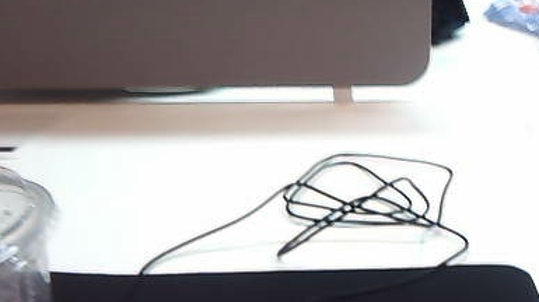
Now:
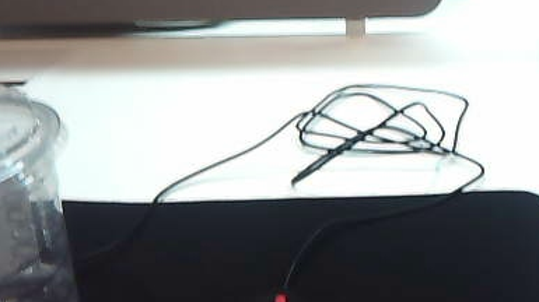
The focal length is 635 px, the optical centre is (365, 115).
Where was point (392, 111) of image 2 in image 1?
[378, 181]
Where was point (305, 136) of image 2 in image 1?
[292, 206]
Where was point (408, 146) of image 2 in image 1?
[393, 217]
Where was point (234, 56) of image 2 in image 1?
[223, 123]
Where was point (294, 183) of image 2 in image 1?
[281, 255]
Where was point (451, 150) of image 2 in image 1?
[436, 222]
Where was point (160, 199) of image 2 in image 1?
[146, 271]
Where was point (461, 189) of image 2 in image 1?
[446, 263]
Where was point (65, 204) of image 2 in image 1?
[53, 278]
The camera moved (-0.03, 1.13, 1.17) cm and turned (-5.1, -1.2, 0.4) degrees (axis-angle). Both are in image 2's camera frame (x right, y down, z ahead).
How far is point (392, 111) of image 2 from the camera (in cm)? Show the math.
Same point in image 1: (378, 181)
Lens distortion: small
Corrected for the turn = (378, 181) rotated by (5.1, 1.2, -0.4) degrees = (391, 124)
Parallax in y = 124 - 111 = 13 px
Pixels from centre = 124 - 115 = 9 px
Depth = (focal length * move down - pixels from centre * move ahead) / parallax = (635 * 1.13 - 9 * 1.17) / 13 = (717.55 - 10.53) / 13 = 707.02 / 13 = 54.4 cm
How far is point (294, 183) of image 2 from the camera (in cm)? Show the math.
Same point in image 1: (281, 255)
Lens distortion: small
Corrected for the turn = (281, 255) rotated by (5.1, 1.2, -0.4) degrees = (296, 197)
Parallax in y = 197 - 183 = 14 px
Pixels from centre = 197 - 115 = 82 px
Depth = (focal length * move down - pixels from centre * move ahead) / parallax = (635 * 1.13 - 82 * 1.17) / 14 = (717.55 - 95.94) / 14 = 621.61 / 14 = 44.4 cm
